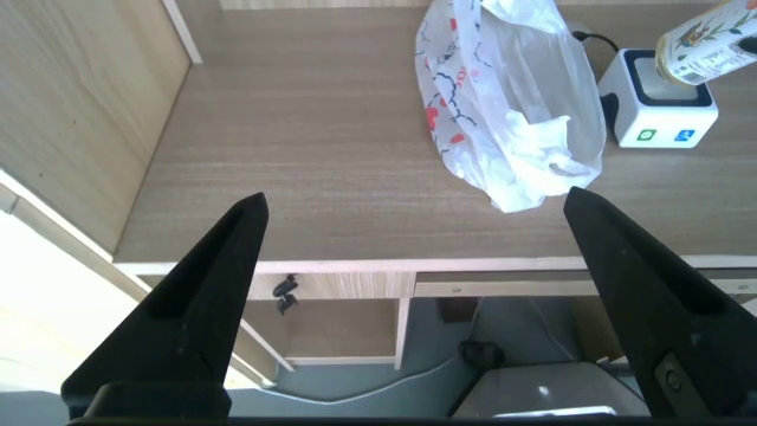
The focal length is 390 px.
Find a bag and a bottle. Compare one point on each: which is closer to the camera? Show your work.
Bag: pixel (542, 92), depth ≈ 52.2 cm
Bottle: pixel (703, 51), depth ≈ 40.0 cm
Compare the depths: 40.0 < 52.2
Closer to the camera: bottle
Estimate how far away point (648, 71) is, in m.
0.473
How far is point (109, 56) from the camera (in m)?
0.403
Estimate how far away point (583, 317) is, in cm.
103.9
